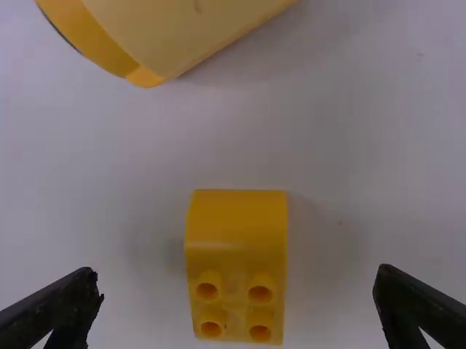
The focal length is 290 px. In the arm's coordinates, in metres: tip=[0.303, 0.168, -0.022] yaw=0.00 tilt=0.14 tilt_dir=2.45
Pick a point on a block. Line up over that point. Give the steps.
Block: at (237, 233)
Spot straight below the gripper: (236, 282)
Gap right in the image ≈ 0.001 m
Gap up in the image ≈ 0.021 m
Image right, in the arm's axes = (cos(yaw), sin(yaw)) = (cos(0.00), sin(0.00)) = (1.000, 0.000)
Image up, in the arm's axes = (-sin(yaw), cos(yaw)) = (0.000, 1.000)
Move = gap right · image right + gap up · image up = 0.001 · (1.000, 0.000) + 0.021 · (0.000, 1.000) = (0.001, 0.021) m
New position = tip + move = (0.303, 0.168) + (0.001, 0.021) = (0.304, 0.189) m
Distance to move = √(0.001² + 0.021²) = 0.021 m
Lined up before moving (within 0.02 m)? 0.021 ≥ 0.02, so no
